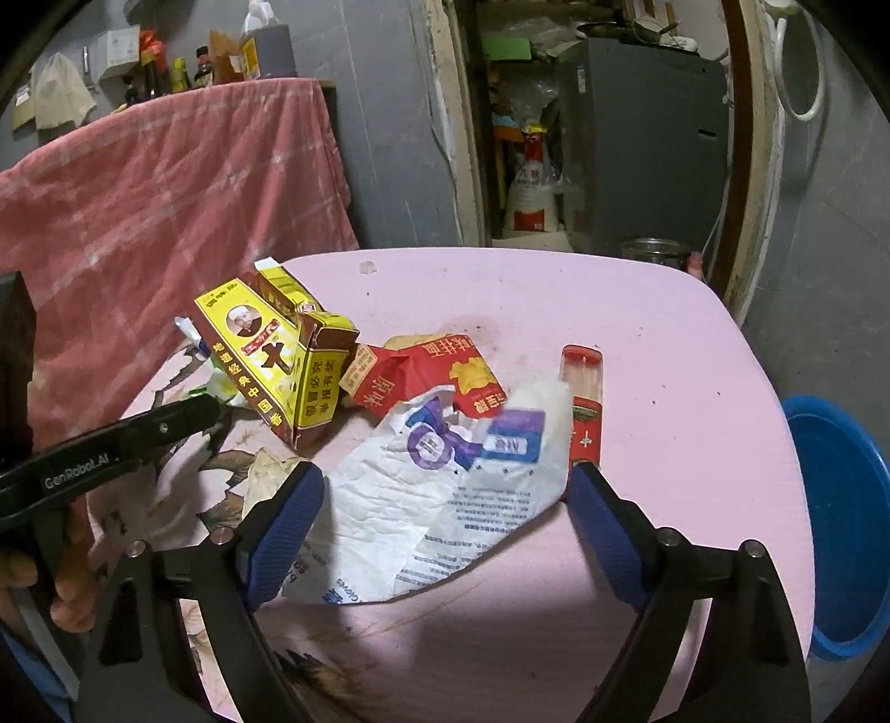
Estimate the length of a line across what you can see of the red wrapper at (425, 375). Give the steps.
Physical size ≈ 6.4 cm
Endpoints: (344, 375), (494, 376)
Size in the image = √((494 − 344)² + (376 − 375)²) = 150 px
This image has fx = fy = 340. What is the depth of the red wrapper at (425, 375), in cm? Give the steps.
Depth = focal length × physical size / size in the image = 340 × 6.4 / 150 = 14.5 cm
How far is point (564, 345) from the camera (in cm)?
18.4
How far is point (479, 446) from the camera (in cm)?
10.5
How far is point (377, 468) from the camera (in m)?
0.106
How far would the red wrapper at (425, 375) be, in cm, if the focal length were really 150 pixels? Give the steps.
Depth = focal length × physical size / size in the image = 150 × 6.4 / 150 = 6.4 cm
